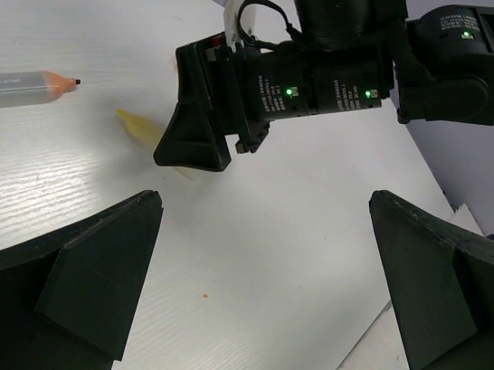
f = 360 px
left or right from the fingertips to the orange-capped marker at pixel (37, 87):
left
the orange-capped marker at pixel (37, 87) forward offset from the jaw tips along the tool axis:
14.5 centimeters
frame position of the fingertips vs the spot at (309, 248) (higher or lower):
higher
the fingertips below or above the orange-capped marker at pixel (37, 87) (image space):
below
